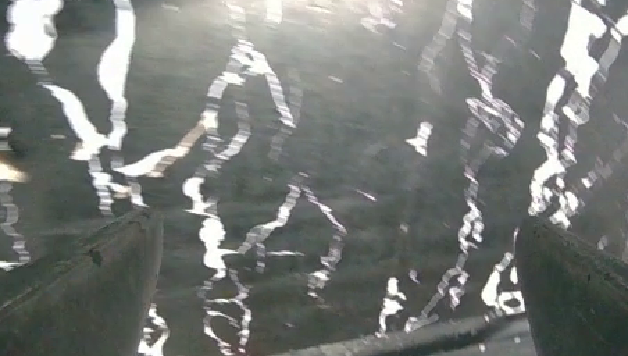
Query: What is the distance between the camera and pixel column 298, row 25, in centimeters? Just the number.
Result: 22.1
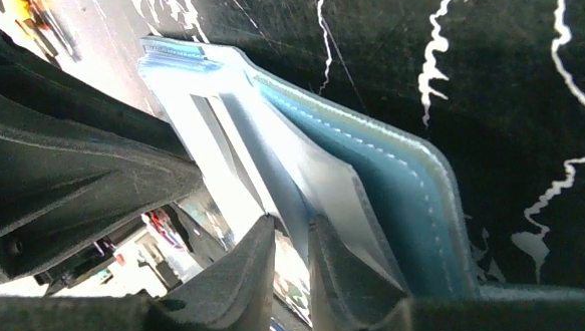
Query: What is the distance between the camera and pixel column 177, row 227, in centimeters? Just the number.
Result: 48.2
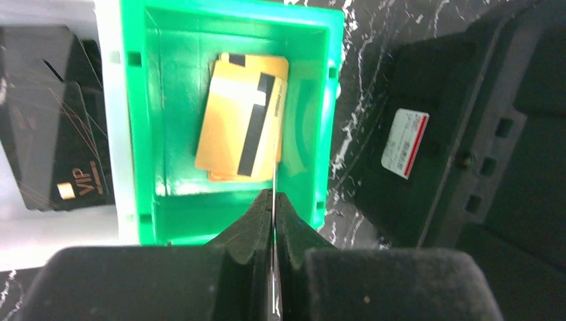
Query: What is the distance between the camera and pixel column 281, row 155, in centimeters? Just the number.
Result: 25.3
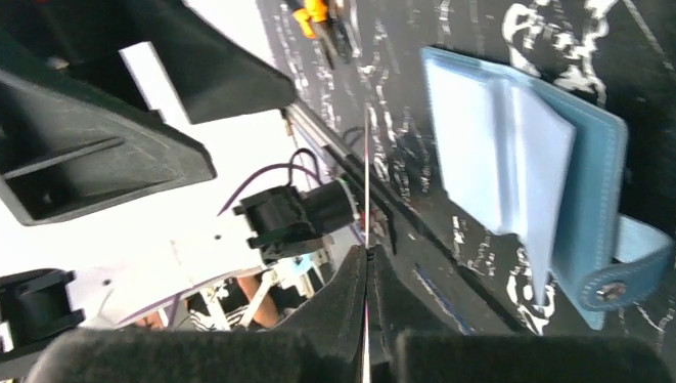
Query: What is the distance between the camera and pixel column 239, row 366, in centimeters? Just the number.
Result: 3.2
